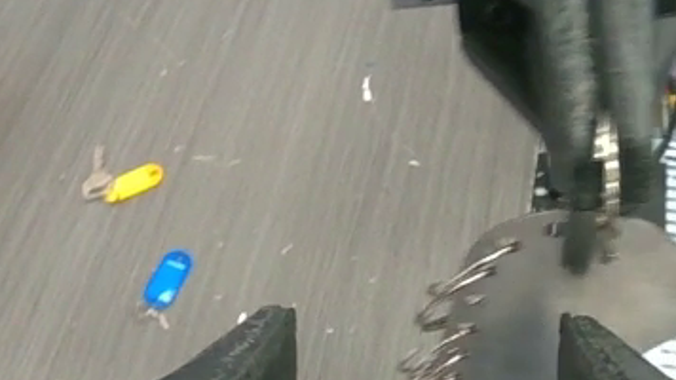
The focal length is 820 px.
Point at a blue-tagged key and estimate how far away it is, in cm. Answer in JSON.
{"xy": [171, 274], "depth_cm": 60.1}
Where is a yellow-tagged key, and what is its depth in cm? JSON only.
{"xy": [137, 179], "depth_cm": 64.9}
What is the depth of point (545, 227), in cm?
13.8
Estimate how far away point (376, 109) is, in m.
0.694
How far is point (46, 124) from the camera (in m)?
0.682
